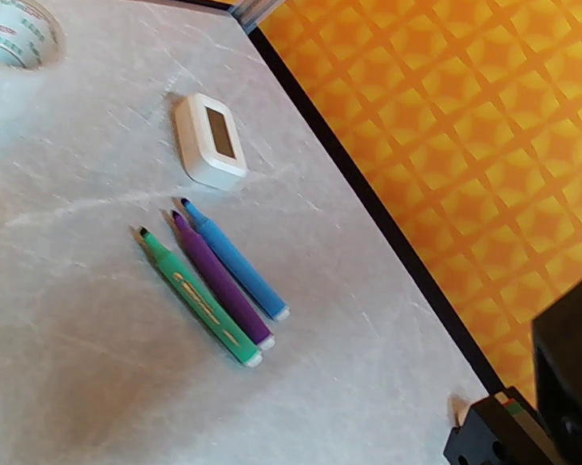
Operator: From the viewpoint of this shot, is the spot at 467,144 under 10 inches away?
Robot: No.
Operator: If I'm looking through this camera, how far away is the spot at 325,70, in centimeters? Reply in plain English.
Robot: Seen from the camera, the spot at 325,70 lies at a depth of 75 centimeters.
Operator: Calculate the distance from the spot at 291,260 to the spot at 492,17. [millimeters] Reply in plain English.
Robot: The estimated distance from the spot at 492,17 to the spot at 291,260 is 423 millimeters.
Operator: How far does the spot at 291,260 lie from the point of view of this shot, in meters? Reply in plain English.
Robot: The spot at 291,260 has a depth from the camera of 0.49 meters.
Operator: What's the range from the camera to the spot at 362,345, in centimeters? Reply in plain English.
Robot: Relative to the camera, the spot at 362,345 sits at a depth of 50 centimeters.
